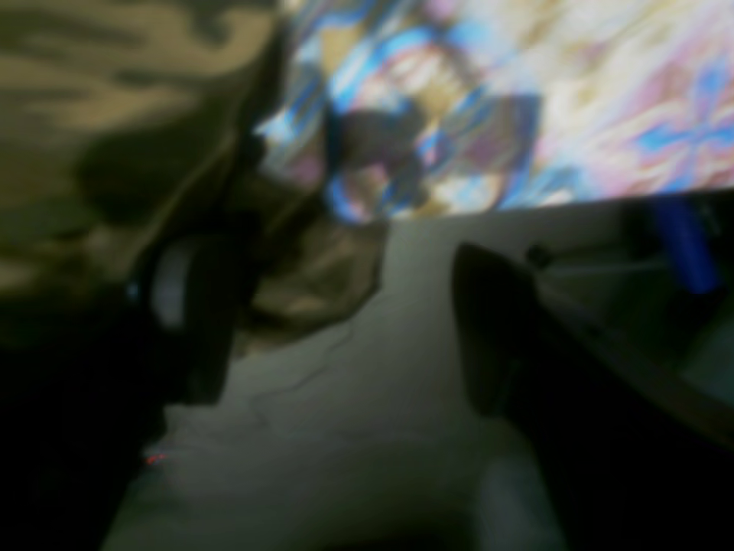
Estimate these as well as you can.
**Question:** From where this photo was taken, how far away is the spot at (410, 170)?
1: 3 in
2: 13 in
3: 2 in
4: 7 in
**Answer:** 4

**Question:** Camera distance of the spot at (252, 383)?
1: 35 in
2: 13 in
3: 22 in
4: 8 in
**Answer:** 4

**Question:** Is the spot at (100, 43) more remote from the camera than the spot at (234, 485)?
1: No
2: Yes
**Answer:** 1

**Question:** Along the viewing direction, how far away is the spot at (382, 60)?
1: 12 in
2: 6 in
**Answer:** 2

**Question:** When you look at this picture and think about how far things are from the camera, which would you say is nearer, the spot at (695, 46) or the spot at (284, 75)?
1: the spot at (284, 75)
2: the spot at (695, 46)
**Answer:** 1

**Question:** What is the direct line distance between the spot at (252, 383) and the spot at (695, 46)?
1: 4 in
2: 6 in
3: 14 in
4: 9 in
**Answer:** 4

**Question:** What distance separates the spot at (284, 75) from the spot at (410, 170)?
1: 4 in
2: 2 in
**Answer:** 2

